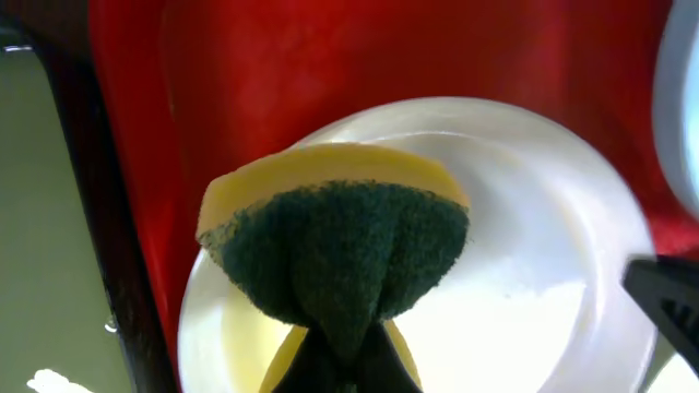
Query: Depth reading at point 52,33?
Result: 11.0 centimetres.
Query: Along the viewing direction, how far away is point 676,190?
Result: 14.4 centimetres.
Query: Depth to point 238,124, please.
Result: 13.2 centimetres.
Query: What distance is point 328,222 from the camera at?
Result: 6.7 centimetres.
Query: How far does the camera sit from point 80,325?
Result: 13.8 centimetres.
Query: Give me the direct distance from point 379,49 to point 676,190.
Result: 13.5 centimetres.
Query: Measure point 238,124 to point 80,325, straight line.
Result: 10.2 centimetres.
